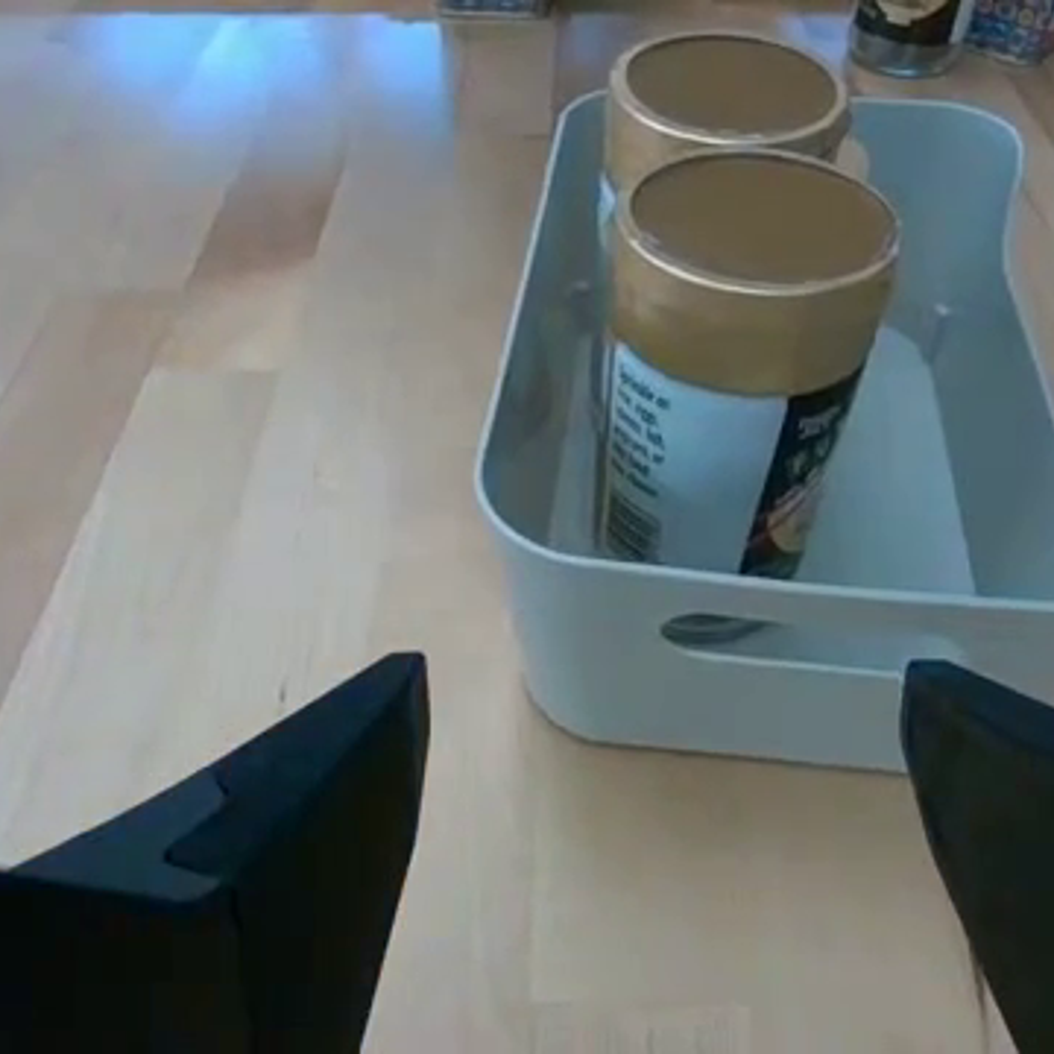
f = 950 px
Let's figure out how wide the lid near (753, 232) is.
[1] 27 mm
[2] 38 mm
[3] 54 mm
=> 3
Now determine: the white tray or the lid near (753, 232), which is farther from the camera?
[1] the lid
[2] the white tray
=> 2
Find the distance between the lid near (753, 232) and the white tray near (967, 569).
[1] 136 mm
[2] 221 mm
=> 1
